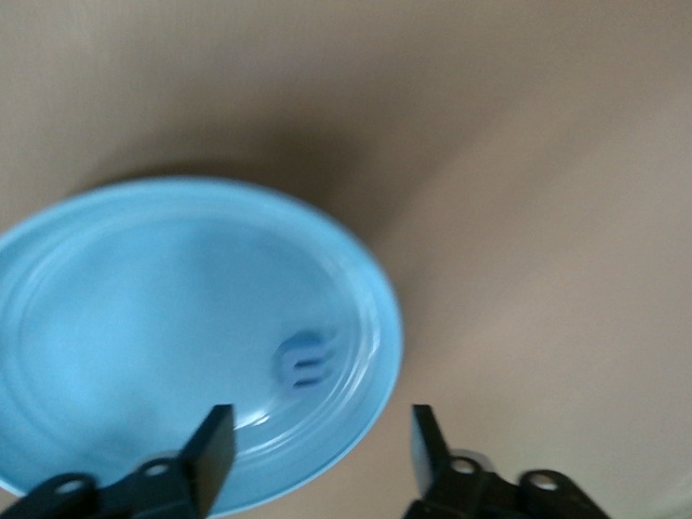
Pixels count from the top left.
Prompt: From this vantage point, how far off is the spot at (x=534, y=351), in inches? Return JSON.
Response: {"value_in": 11.3}

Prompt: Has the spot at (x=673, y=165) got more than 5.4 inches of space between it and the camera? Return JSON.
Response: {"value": true}

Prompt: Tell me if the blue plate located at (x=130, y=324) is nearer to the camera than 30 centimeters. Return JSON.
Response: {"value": true}

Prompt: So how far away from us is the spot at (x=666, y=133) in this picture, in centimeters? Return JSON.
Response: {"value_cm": 23.5}

